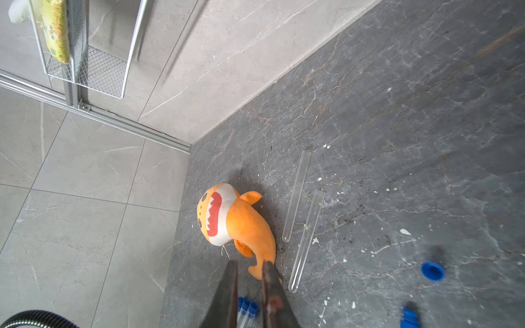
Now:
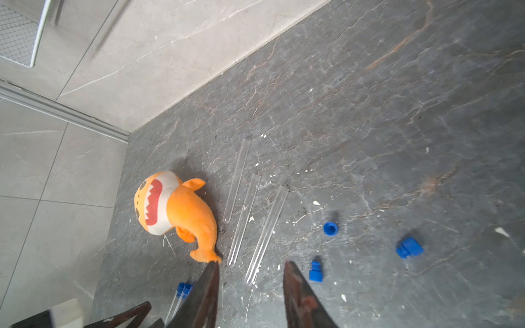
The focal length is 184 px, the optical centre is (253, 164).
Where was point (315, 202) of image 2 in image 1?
[403, 231]
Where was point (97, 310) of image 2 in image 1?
[166, 304]
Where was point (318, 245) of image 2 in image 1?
[411, 287]
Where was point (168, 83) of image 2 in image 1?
[224, 97]
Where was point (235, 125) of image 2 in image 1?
[292, 135]
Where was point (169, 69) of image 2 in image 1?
[225, 84]
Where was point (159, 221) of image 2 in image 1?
[219, 233]
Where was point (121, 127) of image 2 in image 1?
[184, 140]
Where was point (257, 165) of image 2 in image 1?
[319, 179]
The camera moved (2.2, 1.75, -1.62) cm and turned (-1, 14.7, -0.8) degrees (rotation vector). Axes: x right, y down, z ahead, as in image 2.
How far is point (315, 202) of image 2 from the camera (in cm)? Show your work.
In image 1: (403, 231)
Lens distortion: small
With the camera's turn undone = (403, 231) rotated by (1, -14.7, 0.8) degrees = (336, 219)
Parallax in x = 336 - 315 = 21 px
Pixels from centre = 336 - 253 = 83 px
Depth = (focal length * move right - pixels from centre * move ahead) / parallax = (184 * 2.2 - 83 * (-1.62)) / 21 = (404.8 - (-134.46)) / 21 = 539.26 / 21 = 25.7 cm
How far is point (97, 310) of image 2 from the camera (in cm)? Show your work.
In image 1: (166, 304)
Lens distortion: small, but non-square pixels can throw off triangulation
Estimated depth: about 53.1 cm
